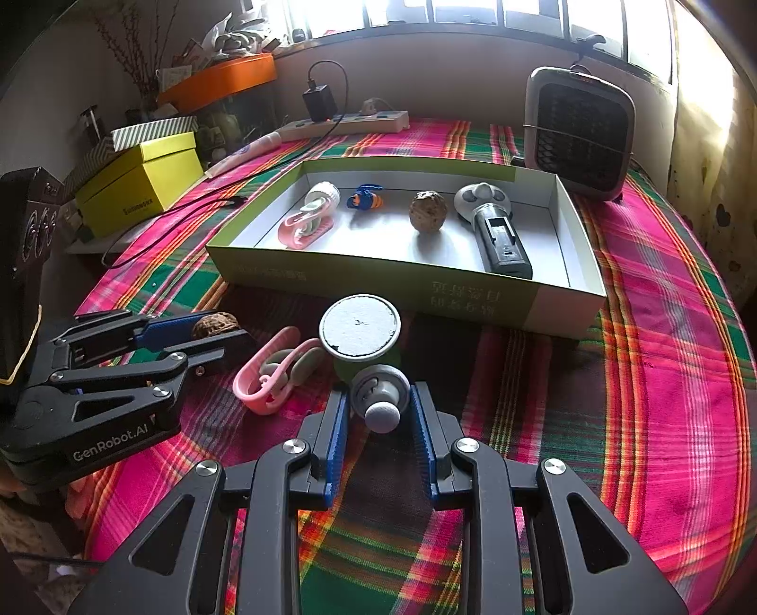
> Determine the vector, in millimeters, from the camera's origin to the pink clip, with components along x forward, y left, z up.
[126, 46, -26]
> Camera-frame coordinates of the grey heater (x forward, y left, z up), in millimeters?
[183, -194, 175]
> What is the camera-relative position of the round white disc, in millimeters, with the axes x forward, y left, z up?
[120, 7, -4]
